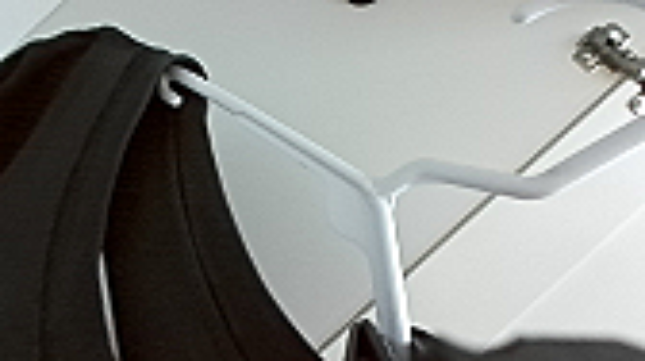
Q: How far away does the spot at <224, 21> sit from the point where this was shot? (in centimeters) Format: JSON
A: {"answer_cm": 36.6}
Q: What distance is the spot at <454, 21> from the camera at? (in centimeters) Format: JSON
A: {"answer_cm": 35.3}
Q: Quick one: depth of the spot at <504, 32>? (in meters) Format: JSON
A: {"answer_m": 0.352}
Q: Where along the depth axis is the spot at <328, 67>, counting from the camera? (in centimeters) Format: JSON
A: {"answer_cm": 36.7}
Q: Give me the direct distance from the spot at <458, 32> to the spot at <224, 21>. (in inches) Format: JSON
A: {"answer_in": 9.7}
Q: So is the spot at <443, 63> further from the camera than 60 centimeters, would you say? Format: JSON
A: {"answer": false}
